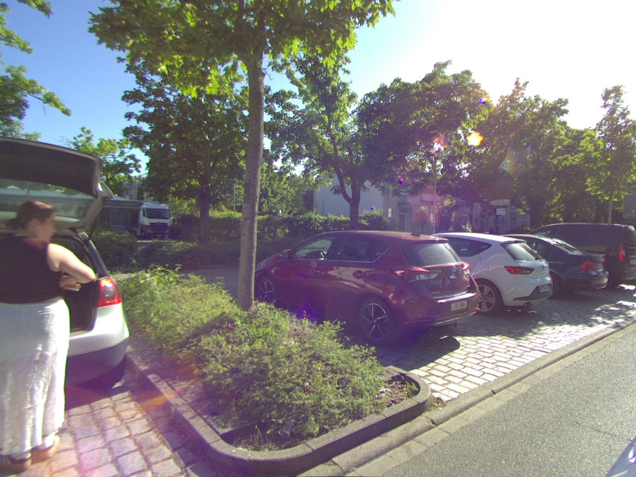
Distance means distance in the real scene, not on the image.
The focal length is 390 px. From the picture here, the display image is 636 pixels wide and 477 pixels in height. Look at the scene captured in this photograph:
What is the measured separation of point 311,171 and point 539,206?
2005 centimetres

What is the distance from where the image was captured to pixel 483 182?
93.5 feet

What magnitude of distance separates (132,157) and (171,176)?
14.1 meters

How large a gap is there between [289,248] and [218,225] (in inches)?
750

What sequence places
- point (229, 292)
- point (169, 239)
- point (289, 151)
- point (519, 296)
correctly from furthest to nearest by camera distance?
point (289, 151) → point (169, 239) → point (229, 292) → point (519, 296)

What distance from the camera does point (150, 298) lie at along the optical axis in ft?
19.1

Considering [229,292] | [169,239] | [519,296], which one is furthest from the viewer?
[169,239]

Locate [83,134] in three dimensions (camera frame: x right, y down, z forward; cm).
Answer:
(-1473, -627, 2555)

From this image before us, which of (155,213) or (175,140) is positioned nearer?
(175,140)

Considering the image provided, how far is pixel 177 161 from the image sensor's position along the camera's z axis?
46.7 ft

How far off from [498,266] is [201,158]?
1099 cm

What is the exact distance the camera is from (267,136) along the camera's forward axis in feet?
15.1

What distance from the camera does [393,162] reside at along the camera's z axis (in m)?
18.1

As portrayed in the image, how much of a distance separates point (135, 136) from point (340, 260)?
11410mm

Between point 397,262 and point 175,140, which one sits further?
point 175,140

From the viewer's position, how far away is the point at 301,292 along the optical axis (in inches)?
254

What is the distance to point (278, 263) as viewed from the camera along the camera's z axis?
692cm

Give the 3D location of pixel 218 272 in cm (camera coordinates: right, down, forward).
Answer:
(-277, 90, 1111)

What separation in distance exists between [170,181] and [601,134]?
48.6ft

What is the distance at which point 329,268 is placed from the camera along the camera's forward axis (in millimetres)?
5898

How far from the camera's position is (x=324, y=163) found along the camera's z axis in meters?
16.7

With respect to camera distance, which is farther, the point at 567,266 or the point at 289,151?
the point at 289,151

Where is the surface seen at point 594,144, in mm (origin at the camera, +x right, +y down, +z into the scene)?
(9363, -3061, 12881)
